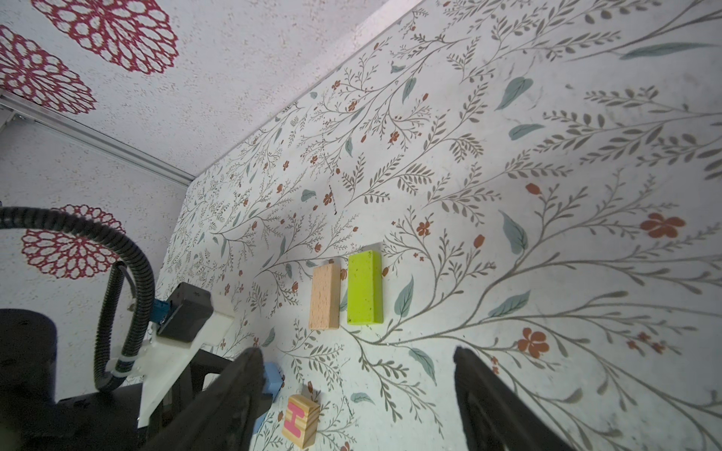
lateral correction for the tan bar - left
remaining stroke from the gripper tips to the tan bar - 13.1 cm
